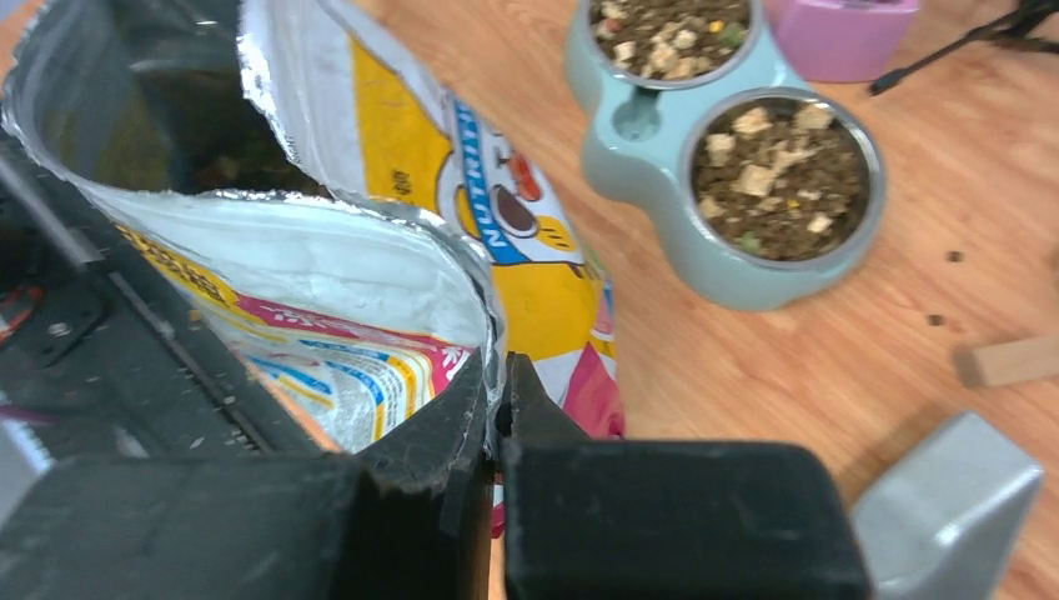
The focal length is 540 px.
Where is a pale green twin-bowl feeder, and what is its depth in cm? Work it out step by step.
Pixel: (652, 115)
Edge pixels: (632, 204), (793, 72)
Apparent size = sqrt((793 - 632)^2 + (204 - 72)^2) = 208 px
Actual size ≈ 14.2 cm
Distance from the camera = focal length * actual size / apparent size = 540 * 14.2 / 208 = 36.9 cm
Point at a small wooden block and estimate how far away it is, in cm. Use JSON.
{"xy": [1020, 361], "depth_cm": 34.0}
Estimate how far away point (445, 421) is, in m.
0.094
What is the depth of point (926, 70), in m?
0.419
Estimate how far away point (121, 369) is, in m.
0.428
